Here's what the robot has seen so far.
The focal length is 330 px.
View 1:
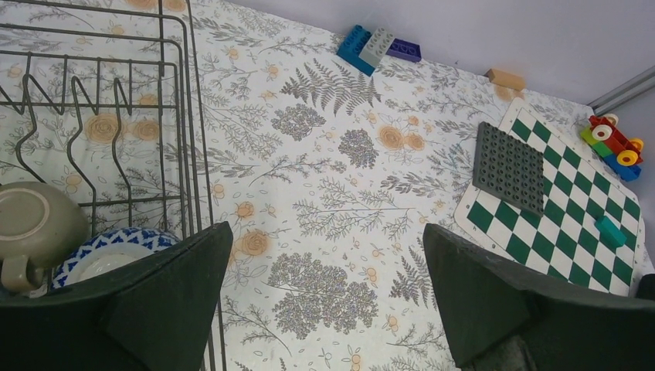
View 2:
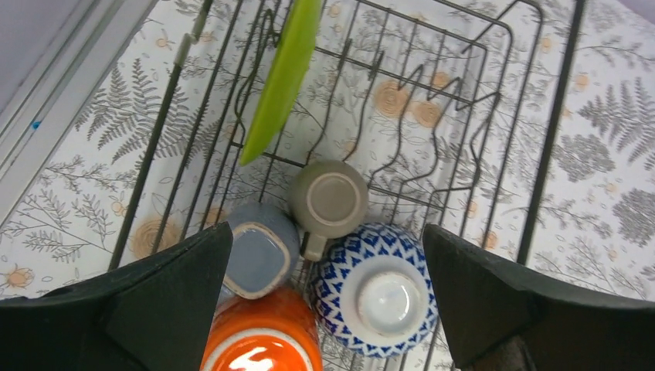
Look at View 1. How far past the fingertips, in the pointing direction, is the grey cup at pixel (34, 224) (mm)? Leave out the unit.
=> 53
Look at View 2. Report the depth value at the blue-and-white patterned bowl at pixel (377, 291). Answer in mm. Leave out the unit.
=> 245
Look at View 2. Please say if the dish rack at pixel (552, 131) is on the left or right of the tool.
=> right
